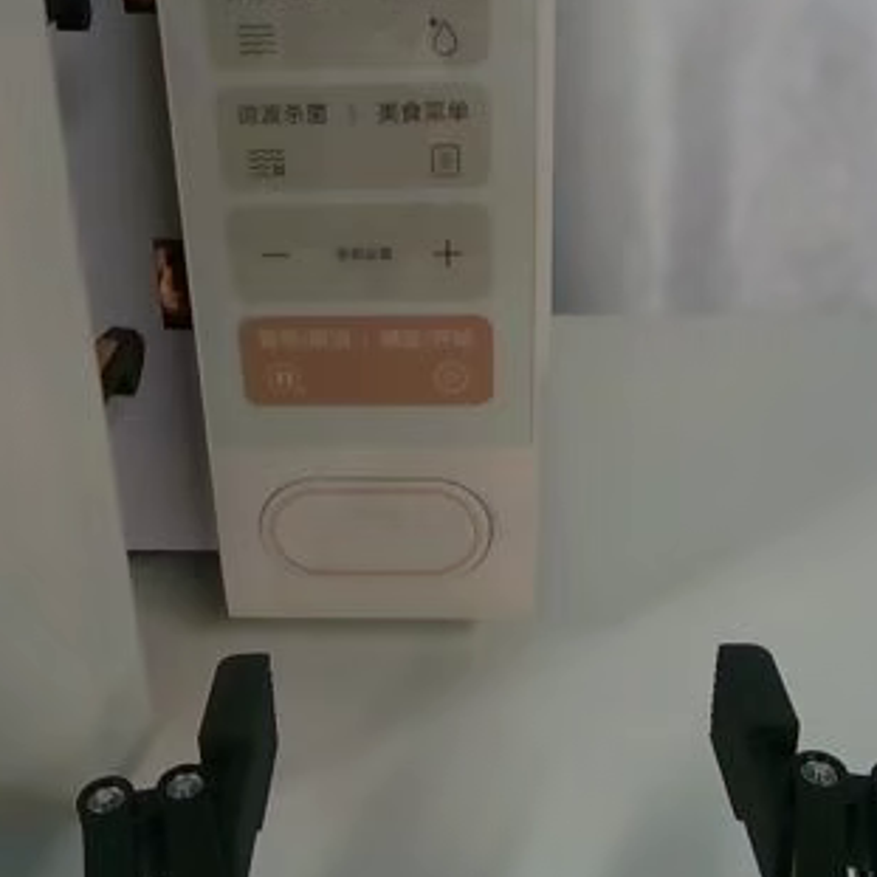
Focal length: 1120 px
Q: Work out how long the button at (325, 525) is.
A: 5.7 centimetres
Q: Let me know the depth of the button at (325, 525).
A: 27.6 centimetres
